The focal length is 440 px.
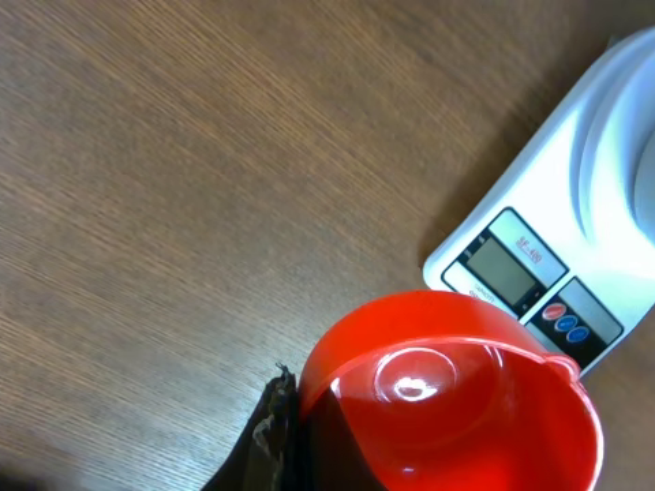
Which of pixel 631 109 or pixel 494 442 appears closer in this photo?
pixel 494 442

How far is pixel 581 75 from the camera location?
26.6 cm

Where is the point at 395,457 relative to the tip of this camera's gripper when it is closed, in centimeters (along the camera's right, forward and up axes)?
(2.1, 1.1, -1.7)

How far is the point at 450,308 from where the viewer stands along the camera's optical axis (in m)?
0.082

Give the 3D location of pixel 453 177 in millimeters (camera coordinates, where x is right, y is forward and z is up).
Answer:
(72, 257, 39)

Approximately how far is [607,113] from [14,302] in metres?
0.310

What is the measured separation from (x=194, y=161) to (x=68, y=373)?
0.411 feet

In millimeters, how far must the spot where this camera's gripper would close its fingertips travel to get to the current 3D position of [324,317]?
160

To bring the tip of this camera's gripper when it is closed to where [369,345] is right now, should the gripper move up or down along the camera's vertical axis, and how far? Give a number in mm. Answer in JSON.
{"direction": "up", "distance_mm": 17}

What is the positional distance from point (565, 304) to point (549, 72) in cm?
14.0

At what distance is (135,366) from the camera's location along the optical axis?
228 mm

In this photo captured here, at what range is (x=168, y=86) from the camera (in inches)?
7.81

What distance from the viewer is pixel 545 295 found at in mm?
276

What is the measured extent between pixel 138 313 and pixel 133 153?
0.262 feet

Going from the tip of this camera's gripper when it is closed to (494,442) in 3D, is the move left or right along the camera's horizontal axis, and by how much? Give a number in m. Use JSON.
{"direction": "right", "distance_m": 0.041}

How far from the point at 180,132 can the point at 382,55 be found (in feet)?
0.355

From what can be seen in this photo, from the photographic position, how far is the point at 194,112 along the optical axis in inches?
8.06

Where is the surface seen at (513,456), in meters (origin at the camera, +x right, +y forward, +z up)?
(0.038, 0.092, -0.044)

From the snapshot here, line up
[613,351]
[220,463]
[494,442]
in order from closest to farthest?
[494,442]
[220,463]
[613,351]

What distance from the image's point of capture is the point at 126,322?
220 millimetres

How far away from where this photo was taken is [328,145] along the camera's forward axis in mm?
229

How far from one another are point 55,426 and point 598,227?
0.315 meters

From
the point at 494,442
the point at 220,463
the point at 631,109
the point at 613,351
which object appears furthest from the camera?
the point at 613,351

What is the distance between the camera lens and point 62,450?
0.228 m

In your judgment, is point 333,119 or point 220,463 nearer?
point 333,119

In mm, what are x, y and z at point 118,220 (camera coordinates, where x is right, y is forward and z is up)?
(-100, 206, 12)
